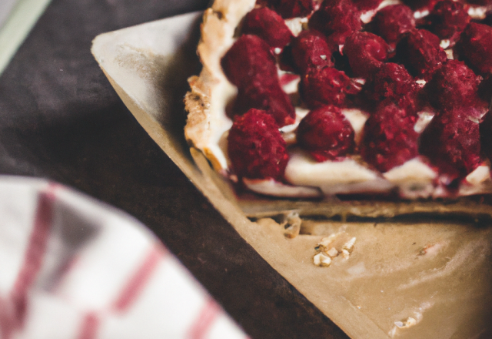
What distance is there between the spot at <68, 152> and the raspberry located at <257, 78>?
Answer: ~59mm.
Let me know the depth of the raspberry located at <257, 78>.
Answer: ~130mm.
Which sits further from the lens, the spot at <297, 122> or the spot at <63, 139>?
Answer: The spot at <297, 122>.
is the spot at <168, 58> behind the spot at <68, 152> depth-wise
Reply YES or NO.
Answer: YES.
I'm wondering how far the spot at <63, 139> is from the spot at <168, 58>.
Answer: ~45mm.
